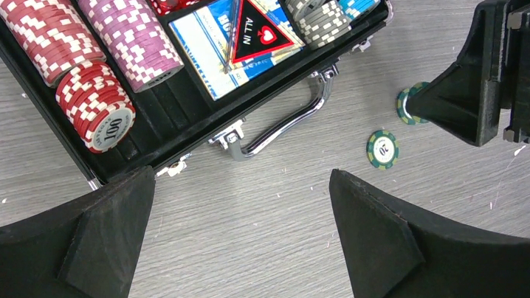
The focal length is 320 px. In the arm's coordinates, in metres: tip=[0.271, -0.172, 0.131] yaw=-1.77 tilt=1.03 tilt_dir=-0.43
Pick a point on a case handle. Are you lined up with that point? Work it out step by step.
Case handle: pixel (227, 139)
Going straight down, the gripper lands at: (191, 174)
Offset right in the image: about 0.021 m
Offset up in the image: about 0.026 m
Image right, in the arm's axes = (cos(yaw), sin(yaw)) = (cos(-1.77), sin(-1.77)) = (-0.198, -0.980)
Image up, in the arm's axes = (-sin(yaw), cos(yaw)) = (0.980, -0.198)
Move = offset right * image right + offset up * image up = 0.021 * (-0.198, -0.980) + 0.026 * (0.980, -0.198) = (0.021, -0.026) m
Goal = tip + move = (0.271, -0.172) + (0.021, -0.026) = (0.292, -0.198) m
Length of the move = sqrt(0.021^2 + (-0.026)^2) = 0.033 m
Lined up (within 0.02 m)? 0.033 >= 0.02, so no
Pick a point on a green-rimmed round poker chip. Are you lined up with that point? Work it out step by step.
Green-rimmed round poker chip: pixel (382, 147)
Going straight down, the gripper lands at: (191, 174)
Offset right in the image: about 0.196 m
Offset up in the image: about 0.026 m
Image right, in the arm's axes = (cos(yaw), sin(yaw)) = (cos(-1.77), sin(-1.77)) = (-0.198, -0.980)
Image up, in the arm's axes = (-sin(yaw), cos(yaw)) = (0.980, -0.198)
Move = offset right * image right + offset up * image up = 0.196 * (-0.198, -0.980) + 0.026 * (0.980, -0.198) = (-0.013, -0.197) m
Goal = tip + move = (0.271, -0.172) + (-0.013, -0.197) = (0.258, -0.369) m
Length of the move = sqrt((-0.013)^2 + (-0.197)^2) = 0.197 m
Lined up (within 0.02 m)? 0.197 >= 0.02, so no
